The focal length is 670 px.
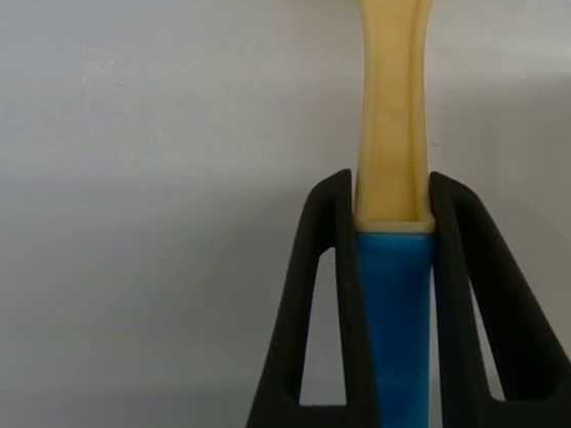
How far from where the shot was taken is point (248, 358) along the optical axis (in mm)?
151

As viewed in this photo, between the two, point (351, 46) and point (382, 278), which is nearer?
point (382, 278)

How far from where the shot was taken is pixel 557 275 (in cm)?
15.8

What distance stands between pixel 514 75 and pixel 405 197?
0.201ft

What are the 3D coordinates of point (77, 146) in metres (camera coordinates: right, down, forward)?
(-0.044, -0.014, 0.145)

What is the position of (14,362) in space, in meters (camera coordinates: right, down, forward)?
(-0.057, 0.032, 0.146)

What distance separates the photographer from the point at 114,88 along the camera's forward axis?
0.146 meters

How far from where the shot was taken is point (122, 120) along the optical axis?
0.146m

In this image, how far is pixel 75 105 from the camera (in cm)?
14.5

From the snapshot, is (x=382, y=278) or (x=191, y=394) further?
(x=191, y=394)

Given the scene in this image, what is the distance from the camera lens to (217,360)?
0.492ft

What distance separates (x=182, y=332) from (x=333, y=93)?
2.49 inches

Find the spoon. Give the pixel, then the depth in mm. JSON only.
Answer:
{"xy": [395, 54], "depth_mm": 117}

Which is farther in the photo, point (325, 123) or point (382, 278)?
point (325, 123)

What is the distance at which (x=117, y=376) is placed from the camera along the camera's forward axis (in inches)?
5.82

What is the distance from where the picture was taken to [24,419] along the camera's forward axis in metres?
0.146

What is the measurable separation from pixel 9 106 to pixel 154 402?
70 mm

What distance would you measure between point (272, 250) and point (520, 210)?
0.061 metres
